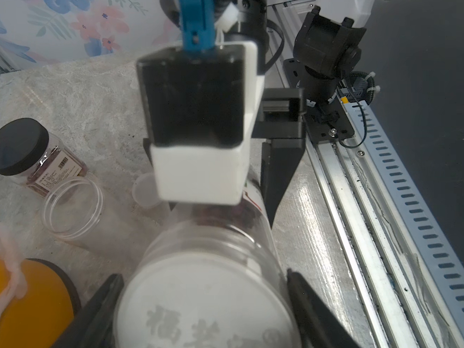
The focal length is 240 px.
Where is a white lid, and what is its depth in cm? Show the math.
Pixel: (200, 306)
Endpoints: (119, 303), (284, 303)
Size in pixels = 284 - 119 = 165 px
Actual size: about 5.2 cm
Distance = focal length * actual size / size in pixels = 240 * 5.2 / 165 = 7.6 cm
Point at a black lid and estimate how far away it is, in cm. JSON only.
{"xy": [17, 146], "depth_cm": 33.8}
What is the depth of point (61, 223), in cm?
21.2
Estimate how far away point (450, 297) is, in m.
0.280
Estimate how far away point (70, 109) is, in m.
0.524
